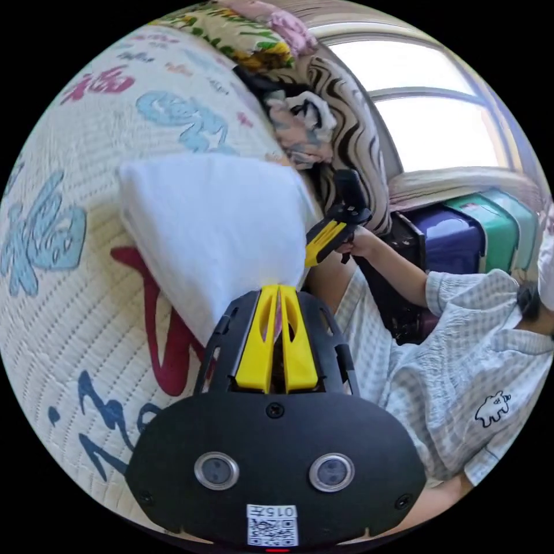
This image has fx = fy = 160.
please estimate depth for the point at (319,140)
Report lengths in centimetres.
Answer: Around 51.9 centimetres.
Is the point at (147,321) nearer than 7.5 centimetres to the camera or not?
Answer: No.
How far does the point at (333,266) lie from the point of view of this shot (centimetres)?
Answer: I'd estimate 54.1 centimetres.
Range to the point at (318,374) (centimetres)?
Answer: 6.2 centimetres.
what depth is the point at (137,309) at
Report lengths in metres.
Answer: Estimated at 0.112 metres.
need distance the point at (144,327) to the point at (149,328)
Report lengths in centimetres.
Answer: approx 0.5 centimetres
